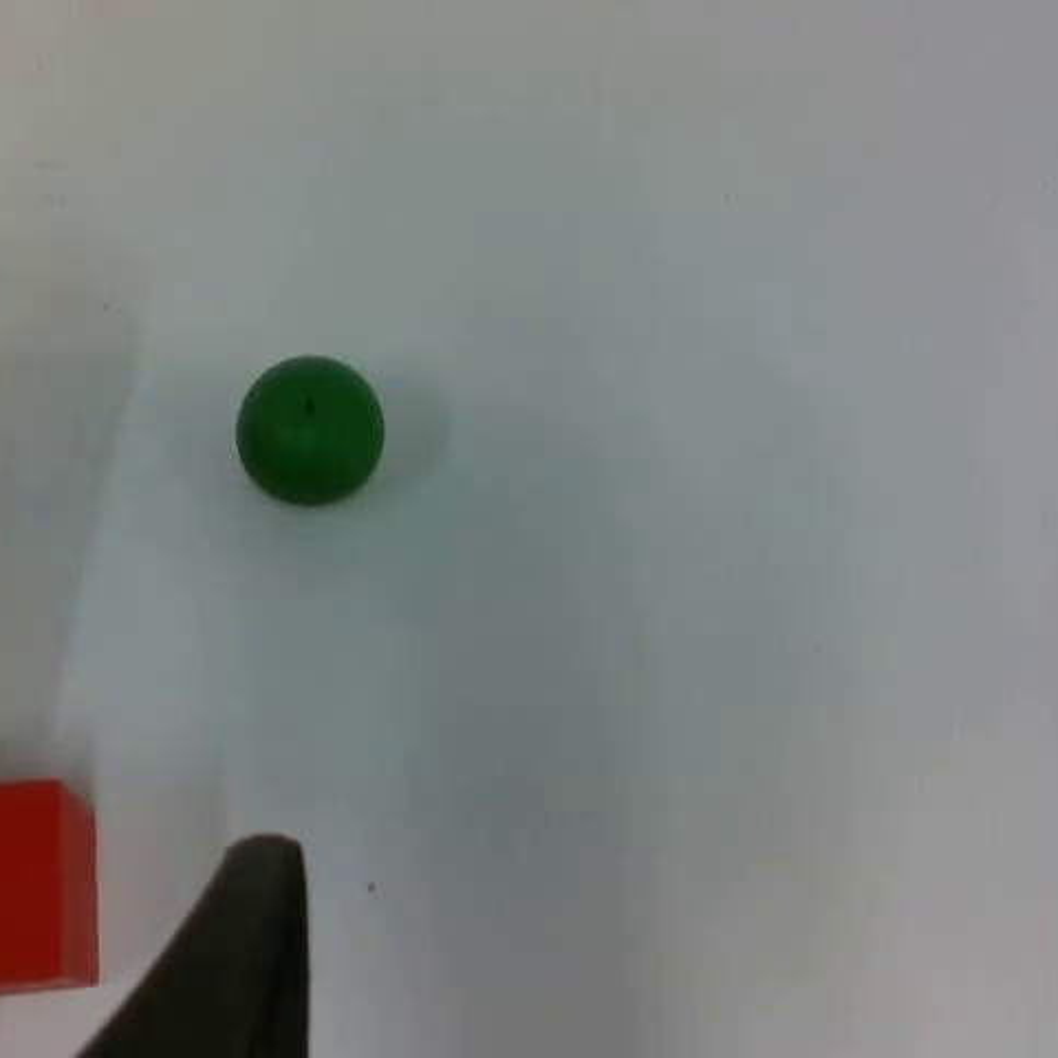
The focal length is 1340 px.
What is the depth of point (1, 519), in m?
0.41
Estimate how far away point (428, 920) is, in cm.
37.3
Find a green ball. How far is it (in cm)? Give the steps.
Location: (311, 417)
Endpoints: (236, 430), (384, 430)
Apparent span = 384 - 236 = 148 px
Physical span: about 4.4 cm
Depth = focal length * physical span / apparent span = 1340 * 4.4 / 148 = 39.8 cm
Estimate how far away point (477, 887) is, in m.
0.38
